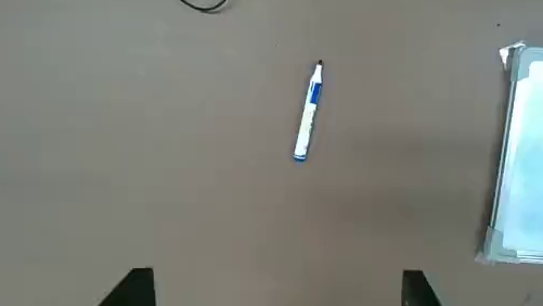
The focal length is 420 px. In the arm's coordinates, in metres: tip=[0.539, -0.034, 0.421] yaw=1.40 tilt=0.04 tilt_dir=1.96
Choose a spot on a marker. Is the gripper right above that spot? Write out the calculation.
Marker: at (317, 79)
Spot straight below the gripper: (291, 144)
Offset right in the image ≈ 0.034 m
Offset up in the image ≈ 0.086 m
Image right, in the arm's axes = (cos(yaw), sin(yaw)) = (cos(1.40), sin(1.40)) = (0.170, 0.985)
Image up, in the arm's axes = (-sin(yaw), cos(yaw)) = (-0.985, 0.170)
Move = offset right × image right + offset up × image up = 0.034 × (0.170, 0.985) + 0.086 × (-0.985, 0.170) = (-0.079, 0.048) m
Goal = tip + move = (0.539, -0.034) + (-0.079, 0.048) = (0.460, 0.014) m
Length of the move = √((-0.079)² + 0.048²) = 0.092 m
Lined up (within 0.02 m)? 0.092 ≥ 0.02, so no
